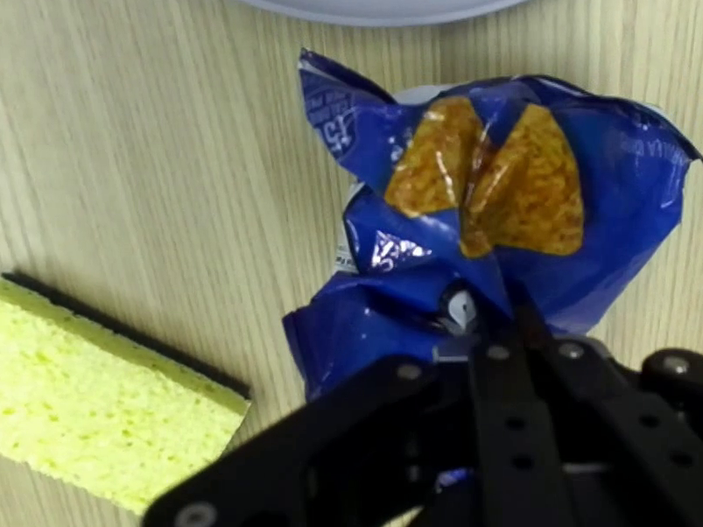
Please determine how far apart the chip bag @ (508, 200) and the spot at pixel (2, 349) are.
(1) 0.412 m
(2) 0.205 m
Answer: (2) 0.205 m
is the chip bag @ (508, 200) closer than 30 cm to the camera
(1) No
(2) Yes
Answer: (2) Yes
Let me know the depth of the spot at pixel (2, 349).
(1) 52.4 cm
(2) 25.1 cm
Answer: (2) 25.1 cm
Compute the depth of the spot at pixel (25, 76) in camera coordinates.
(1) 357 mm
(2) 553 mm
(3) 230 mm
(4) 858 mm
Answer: (3) 230 mm
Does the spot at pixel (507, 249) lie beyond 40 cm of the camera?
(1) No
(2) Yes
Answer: (1) No
